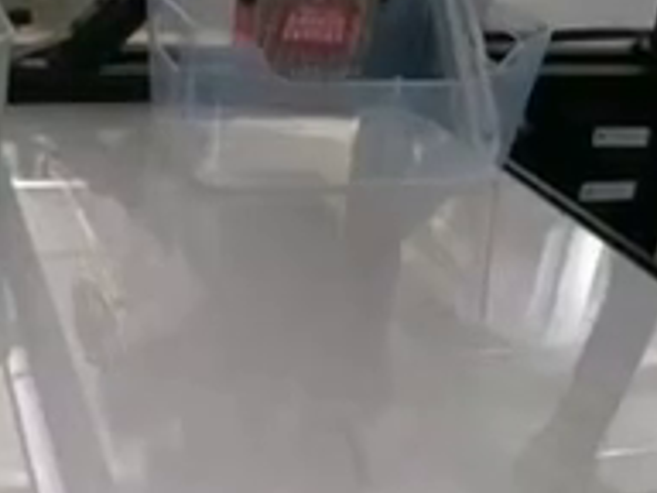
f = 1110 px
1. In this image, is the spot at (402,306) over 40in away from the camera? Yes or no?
No.
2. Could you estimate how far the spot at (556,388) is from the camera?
It's roughly 0.434m from the lens.
